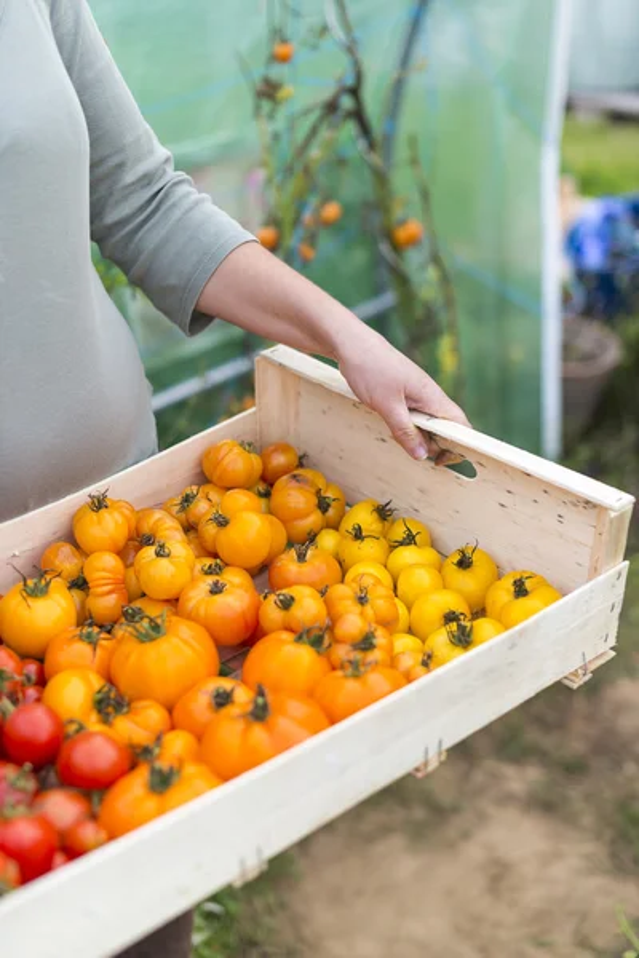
A grasp on the red tomato @ (93, 760) requires a jaw opening of about 48mm.
End to end, the yellow tomato @ (518, 597) spans about 55mm.
The object referred to as the ribbed heirloom tomato @ (259, 732) is roughly 83mm long.
Of the yellow tomato @ (518, 597) and the red tomato @ (93, 760), the more distant from the viewpoint is the yellow tomato.
